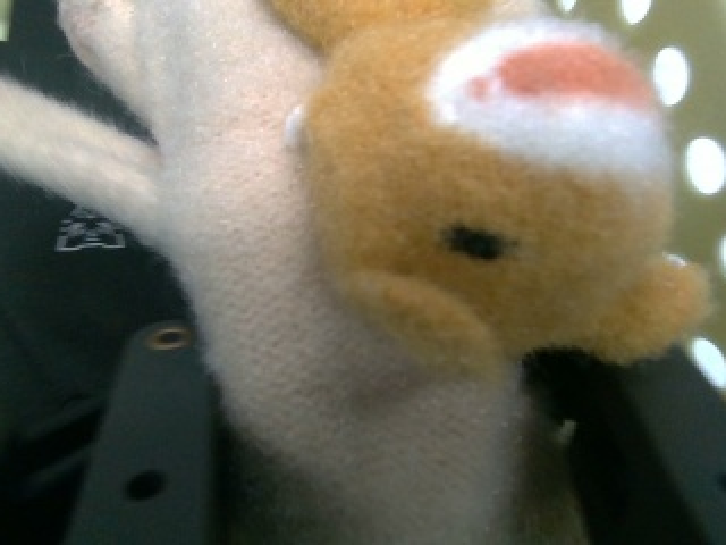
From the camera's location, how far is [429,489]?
6.7 centimetres

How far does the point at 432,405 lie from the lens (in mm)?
66

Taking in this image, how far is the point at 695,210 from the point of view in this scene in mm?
139

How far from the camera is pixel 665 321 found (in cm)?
6.8

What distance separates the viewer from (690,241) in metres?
0.138

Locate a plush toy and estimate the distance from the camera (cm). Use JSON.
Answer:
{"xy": [398, 296], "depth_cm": 6.2}

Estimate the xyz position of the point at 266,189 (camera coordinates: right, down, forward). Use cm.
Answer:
(-1.3, -1.2, 6.8)

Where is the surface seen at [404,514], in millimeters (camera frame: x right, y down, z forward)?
(6, 33, 67)

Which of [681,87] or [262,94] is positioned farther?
[681,87]

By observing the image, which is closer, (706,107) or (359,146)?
(359,146)

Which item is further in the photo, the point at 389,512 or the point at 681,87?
the point at 681,87

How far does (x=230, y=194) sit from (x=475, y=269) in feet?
0.115

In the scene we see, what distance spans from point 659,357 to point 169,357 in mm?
71

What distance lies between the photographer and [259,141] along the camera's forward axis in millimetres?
70

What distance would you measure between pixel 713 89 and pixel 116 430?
0.172m

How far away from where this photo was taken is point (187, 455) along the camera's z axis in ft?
0.185

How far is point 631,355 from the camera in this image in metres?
0.069
